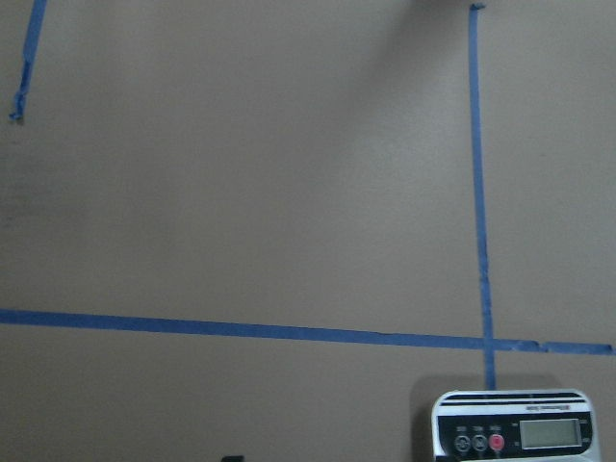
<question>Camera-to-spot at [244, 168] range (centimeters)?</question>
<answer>38.0</answer>
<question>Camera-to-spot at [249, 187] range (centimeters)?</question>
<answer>37.8</answer>
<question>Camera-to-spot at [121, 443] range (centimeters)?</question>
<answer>31.9</answer>
